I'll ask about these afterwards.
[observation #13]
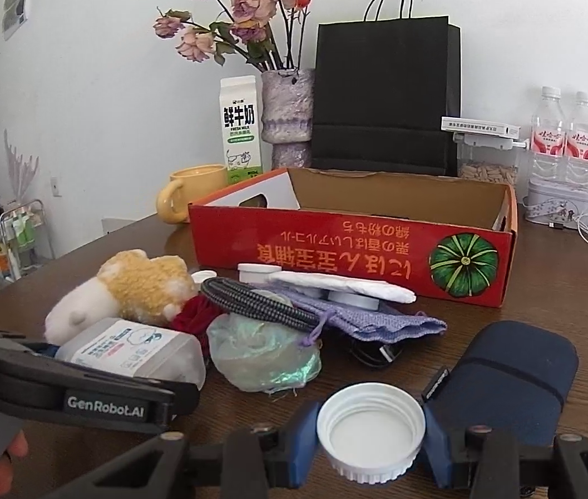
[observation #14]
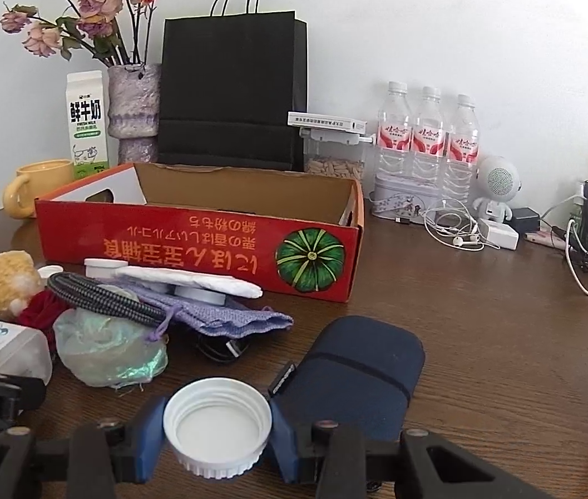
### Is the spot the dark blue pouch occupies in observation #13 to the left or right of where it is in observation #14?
right

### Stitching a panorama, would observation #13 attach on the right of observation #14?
no

